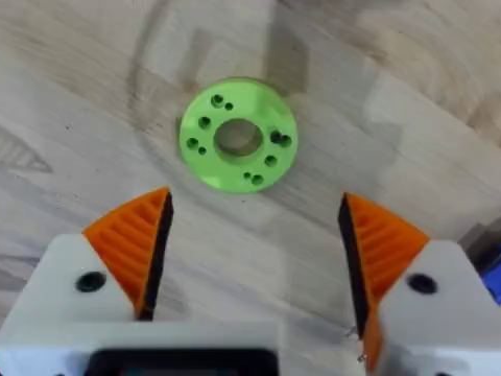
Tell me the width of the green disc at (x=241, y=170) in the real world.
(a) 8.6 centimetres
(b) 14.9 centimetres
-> (a) 8.6 centimetres
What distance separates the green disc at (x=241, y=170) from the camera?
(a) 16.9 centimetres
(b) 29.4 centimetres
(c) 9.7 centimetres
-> (b) 29.4 centimetres
